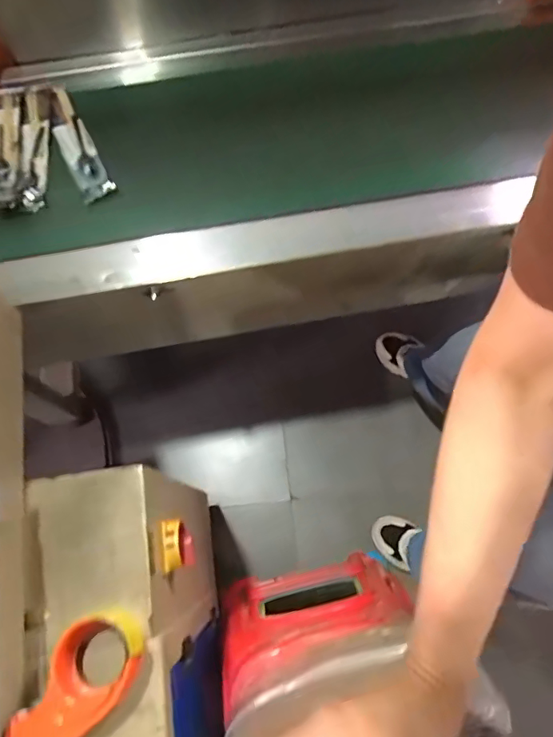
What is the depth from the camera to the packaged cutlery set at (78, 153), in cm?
75.5
